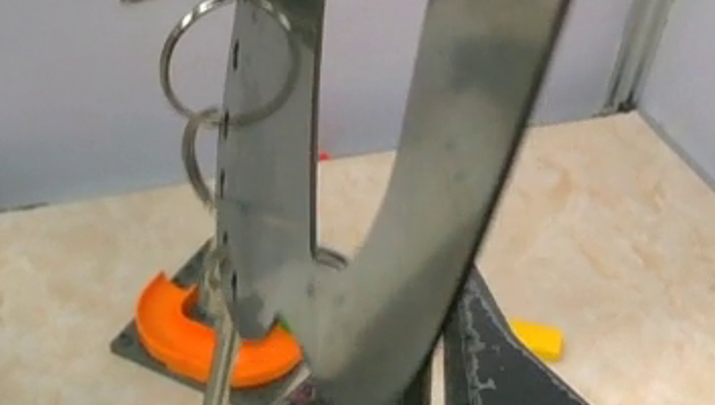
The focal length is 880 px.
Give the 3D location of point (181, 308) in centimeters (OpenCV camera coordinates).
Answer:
(-12.6, 7.7, 66.4)

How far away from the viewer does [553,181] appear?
2.832 feet

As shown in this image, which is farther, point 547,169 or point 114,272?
point 547,169

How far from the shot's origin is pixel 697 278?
2.539ft

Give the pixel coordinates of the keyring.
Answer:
(288, 86)

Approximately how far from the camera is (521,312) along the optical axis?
72.5cm

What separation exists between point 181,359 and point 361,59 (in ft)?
1.164

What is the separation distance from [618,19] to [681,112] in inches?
4.96

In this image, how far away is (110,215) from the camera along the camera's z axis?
774mm

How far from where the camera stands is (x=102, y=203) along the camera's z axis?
2.577 ft

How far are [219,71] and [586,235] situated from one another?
0.369m

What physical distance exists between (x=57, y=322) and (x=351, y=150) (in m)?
0.348

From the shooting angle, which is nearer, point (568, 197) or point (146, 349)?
point (146, 349)

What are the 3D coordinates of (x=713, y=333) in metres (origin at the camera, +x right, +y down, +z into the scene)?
(0.305, 0.112, 0.723)

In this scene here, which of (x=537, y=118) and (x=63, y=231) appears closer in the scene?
(x=63, y=231)

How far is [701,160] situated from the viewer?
0.923 meters

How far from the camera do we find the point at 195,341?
0.641 meters

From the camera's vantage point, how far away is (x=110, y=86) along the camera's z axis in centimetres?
78.5
